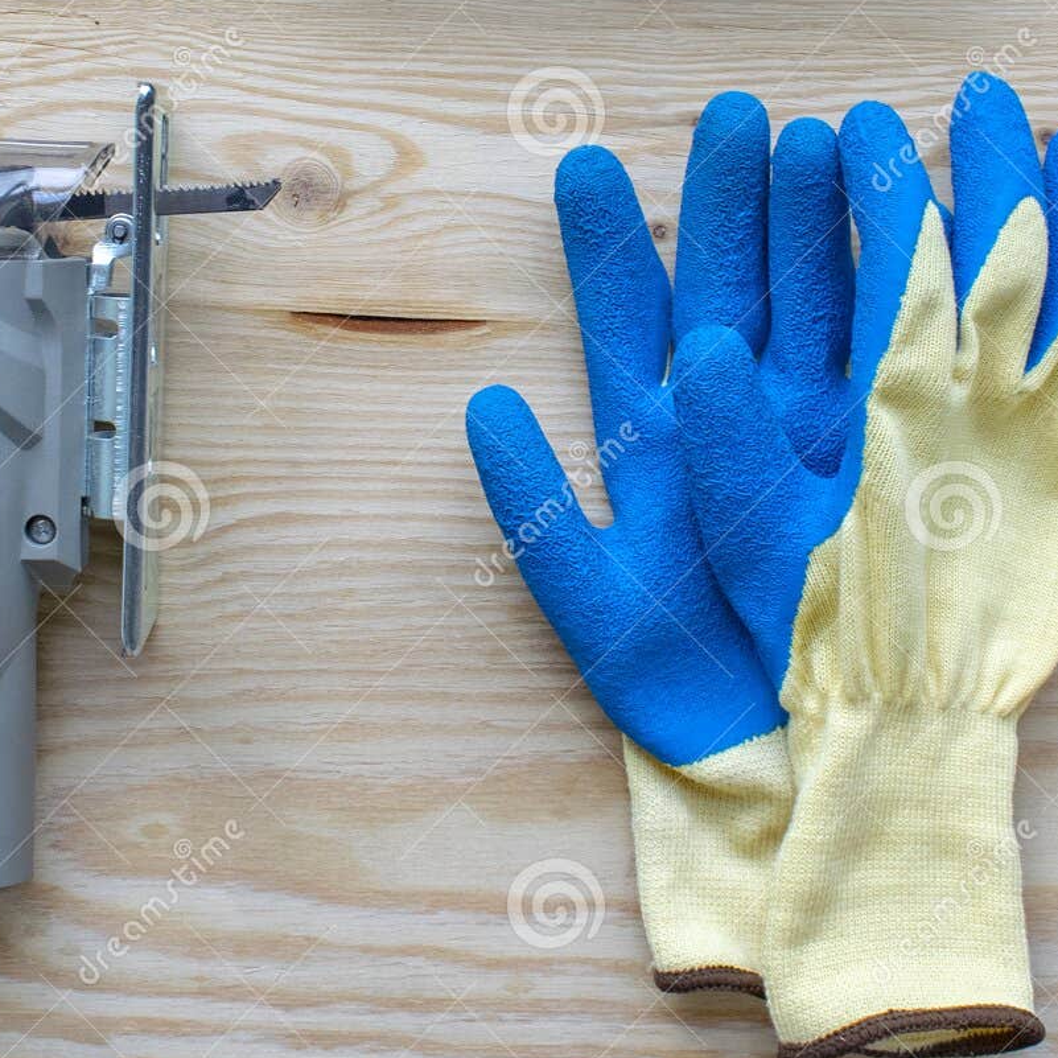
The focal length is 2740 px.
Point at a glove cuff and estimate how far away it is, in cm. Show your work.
Location: (901, 888)
Endpoints: (897, 1053), (901, 709)
Size in the image = sqrt((901 - 897)^2 + (1053 - 709)^2) = 344 px
Actual size ≈ 8.2 cm
Depth = focal length * actual size / size in the image = 2740 * 8.2 / 344 = 65.3 cm
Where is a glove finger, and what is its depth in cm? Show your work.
Location: (742, 484)
Endpoints: (708, 328), (781, 678)
Size in the image = sqrt((781 - 708)^2 + (678 - 328)^2) = 358 px
Actual size ≈ 8.5 cm
Depth = focal length * actual size / size in the image = 2740 * 8.5 / 358 = 65.1 cm
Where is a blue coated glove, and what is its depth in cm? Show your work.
Location: (939, 556)
Endpoints: (855, 1046), (1007, 91)
Size in the image = sqrt((1007 - 855)^2 + (1046 - 91)^2) = 967 px
Actual size ≈ 23.2 cm
Depth = focal length * actual size / size in the image = 2740 * 23.2 / 967 = 65.7 cm
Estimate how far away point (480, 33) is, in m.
0.681
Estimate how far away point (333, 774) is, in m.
0.675
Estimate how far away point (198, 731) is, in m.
0.674
